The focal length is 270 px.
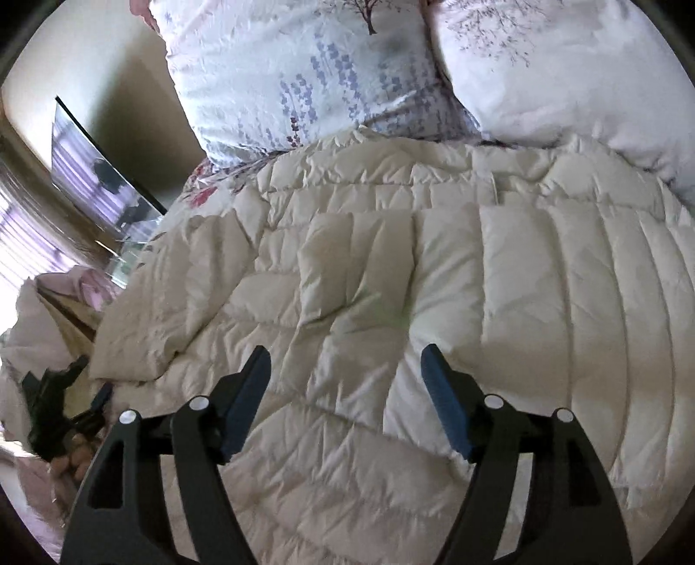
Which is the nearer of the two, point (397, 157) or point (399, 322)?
point (399, 322)

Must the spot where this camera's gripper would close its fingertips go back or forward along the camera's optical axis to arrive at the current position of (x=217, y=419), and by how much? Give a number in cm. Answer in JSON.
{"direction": "back", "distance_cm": 6.1}

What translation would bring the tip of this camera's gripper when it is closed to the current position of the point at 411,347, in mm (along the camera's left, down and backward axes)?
(-34, -2, -13)

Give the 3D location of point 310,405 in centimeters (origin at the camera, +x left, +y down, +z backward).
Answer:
(2.1, 7.0, -14.3)

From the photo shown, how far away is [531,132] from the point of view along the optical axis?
16.6 centimetres

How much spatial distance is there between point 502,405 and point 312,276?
10.8 cm

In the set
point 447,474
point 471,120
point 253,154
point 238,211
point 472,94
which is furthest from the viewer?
point 253,154

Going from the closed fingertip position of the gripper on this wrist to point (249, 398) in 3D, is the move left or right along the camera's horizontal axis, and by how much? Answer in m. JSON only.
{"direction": "left", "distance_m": 0.037}

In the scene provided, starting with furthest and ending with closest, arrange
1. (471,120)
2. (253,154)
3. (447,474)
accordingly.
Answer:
(253,154) > (471,120) > (447,474)

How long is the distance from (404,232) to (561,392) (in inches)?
4.88

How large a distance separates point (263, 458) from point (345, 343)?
9.1 centimetres

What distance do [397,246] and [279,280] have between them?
3.80 inches

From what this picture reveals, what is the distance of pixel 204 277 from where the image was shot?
0.745ft

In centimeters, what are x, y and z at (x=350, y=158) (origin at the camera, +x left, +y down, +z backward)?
(-0.3, -11.0, -21.6)

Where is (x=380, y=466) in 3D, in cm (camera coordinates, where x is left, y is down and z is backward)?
(-1.7, 9.3, -11.3)

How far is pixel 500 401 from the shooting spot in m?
0.072

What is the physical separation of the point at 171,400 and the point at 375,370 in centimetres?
18.4

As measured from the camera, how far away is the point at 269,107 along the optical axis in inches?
10.25

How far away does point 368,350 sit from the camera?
149 mm

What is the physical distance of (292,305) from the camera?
18.4 cm

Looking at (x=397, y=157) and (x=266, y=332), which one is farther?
(x=397, y=157)

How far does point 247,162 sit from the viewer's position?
362 millimetres

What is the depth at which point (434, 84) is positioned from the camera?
0.200 metres

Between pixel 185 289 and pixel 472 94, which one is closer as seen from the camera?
pixel 472 94

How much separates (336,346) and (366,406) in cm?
4.1

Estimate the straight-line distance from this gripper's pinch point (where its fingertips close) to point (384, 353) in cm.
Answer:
2.6

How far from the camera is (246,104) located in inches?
10.41
